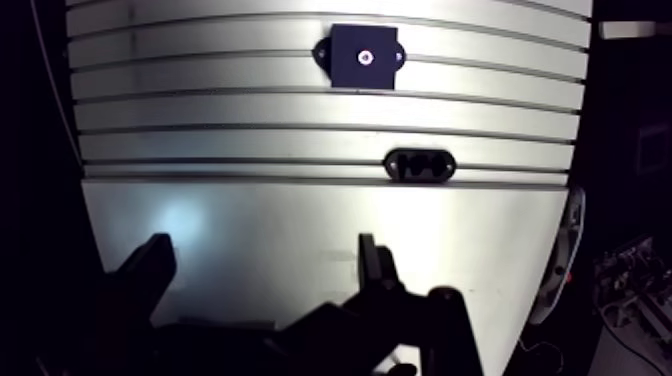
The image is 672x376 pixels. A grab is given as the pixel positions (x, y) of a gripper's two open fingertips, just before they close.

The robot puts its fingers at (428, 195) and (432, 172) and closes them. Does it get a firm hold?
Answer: No

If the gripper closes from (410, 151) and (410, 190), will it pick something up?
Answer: Yes

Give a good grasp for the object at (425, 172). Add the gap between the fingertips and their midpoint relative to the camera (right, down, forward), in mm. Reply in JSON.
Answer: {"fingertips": [[424, 187], [427, 157]], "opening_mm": 44, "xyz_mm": [130, -36, 523]}

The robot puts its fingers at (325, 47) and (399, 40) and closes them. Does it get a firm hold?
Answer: Yes

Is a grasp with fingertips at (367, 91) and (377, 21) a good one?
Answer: Yes

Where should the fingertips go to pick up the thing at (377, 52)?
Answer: [[324, 54], [399, 57]]

